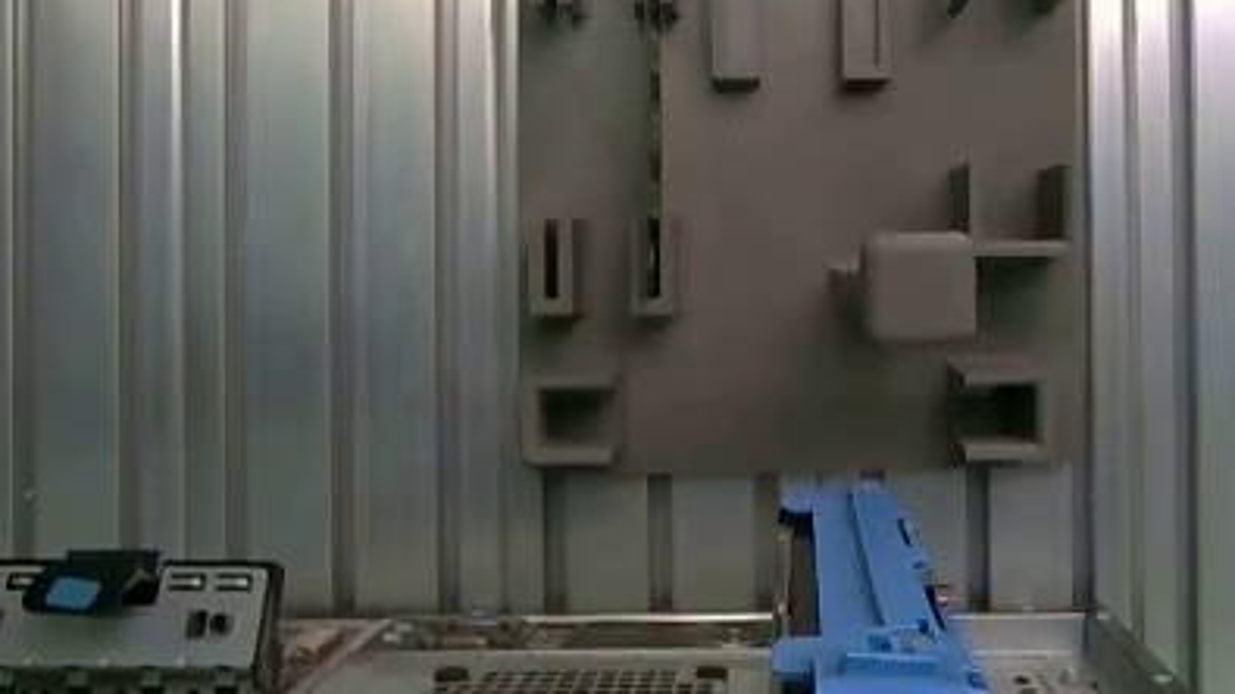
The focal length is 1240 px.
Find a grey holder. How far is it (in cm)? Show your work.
Pixel: (808, 257)
Edges: (520, 181), (1080, 181)
Span in pixels = 1080 - 520 = 560 px
Actual span ≈ 20.1 cm
Distance from the camera = focal length × actual span / span in pixels = 1240 × 20.1 / 560 = 44.5 cm
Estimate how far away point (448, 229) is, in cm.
46.2
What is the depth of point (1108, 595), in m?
0.466
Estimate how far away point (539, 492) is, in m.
0.461
